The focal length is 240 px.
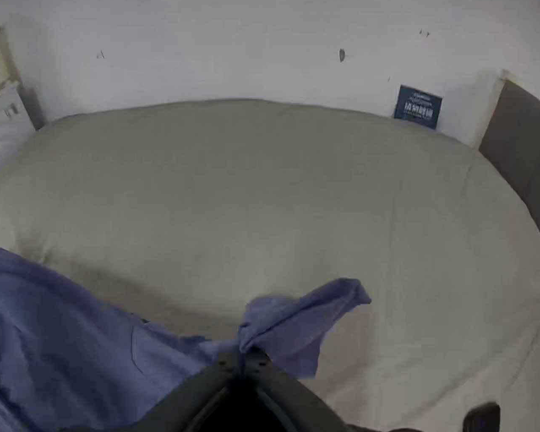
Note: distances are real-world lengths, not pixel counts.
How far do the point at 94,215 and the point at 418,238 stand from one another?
0.596m

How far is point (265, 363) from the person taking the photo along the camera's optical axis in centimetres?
8.6

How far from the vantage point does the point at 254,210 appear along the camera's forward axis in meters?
0.397

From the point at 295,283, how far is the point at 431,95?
2.900 ft

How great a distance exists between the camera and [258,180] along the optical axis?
45.6 cm

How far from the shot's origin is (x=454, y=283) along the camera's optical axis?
298mm

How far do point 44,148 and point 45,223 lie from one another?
584 millimetres

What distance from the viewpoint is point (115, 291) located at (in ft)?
0.931

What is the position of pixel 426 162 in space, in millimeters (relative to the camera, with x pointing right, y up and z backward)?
(404, 146, -535)

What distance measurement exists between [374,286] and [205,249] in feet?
0.810

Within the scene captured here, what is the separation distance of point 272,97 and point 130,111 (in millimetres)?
565

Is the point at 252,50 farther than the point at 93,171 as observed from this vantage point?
Yes

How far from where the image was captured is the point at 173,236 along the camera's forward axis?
35.5 cm

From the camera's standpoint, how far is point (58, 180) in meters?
0.480

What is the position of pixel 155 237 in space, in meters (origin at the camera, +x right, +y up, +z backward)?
(-0.183, -0.031, -0.354)

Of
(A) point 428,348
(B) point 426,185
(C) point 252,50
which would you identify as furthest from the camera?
(C) point 252,50

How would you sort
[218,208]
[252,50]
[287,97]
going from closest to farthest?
[218,208], [252,50], [287,97]

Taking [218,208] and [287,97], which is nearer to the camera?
[218,208]

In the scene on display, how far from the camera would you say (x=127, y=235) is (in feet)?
1.163

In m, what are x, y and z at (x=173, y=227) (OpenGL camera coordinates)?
(-0.155, -0.017, -0.368)

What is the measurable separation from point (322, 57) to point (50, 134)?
3.903 feet

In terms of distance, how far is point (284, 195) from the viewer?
42.5 centimetres

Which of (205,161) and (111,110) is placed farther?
(111,110)
